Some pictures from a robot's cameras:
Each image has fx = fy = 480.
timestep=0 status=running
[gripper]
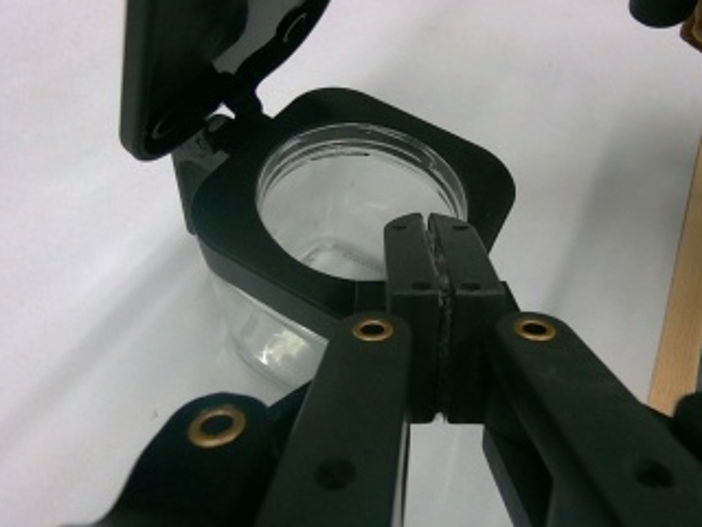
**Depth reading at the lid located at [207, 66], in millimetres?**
~121 mm.

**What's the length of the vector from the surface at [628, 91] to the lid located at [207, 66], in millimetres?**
~307 mm.

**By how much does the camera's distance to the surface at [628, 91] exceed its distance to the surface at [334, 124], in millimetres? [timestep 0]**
~169 mm.

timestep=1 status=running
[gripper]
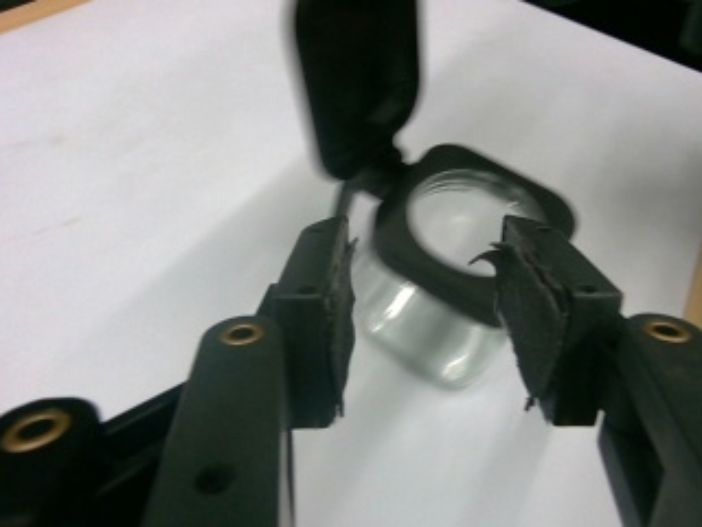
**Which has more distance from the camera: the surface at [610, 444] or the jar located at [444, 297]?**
The jar located at [444, 297].

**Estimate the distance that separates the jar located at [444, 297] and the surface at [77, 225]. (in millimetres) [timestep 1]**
~211 mm.

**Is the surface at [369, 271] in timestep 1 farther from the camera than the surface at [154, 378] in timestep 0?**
Yes.

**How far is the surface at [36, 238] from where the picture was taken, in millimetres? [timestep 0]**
~209 mm.

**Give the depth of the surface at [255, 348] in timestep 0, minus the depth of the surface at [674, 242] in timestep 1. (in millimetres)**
-130 mm.

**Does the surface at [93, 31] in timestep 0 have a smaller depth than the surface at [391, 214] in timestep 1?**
No.

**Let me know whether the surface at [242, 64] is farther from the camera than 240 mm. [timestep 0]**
No.

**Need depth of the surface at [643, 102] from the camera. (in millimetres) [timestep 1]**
~400 mm.

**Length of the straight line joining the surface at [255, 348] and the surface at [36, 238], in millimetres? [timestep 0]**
~111 mm.

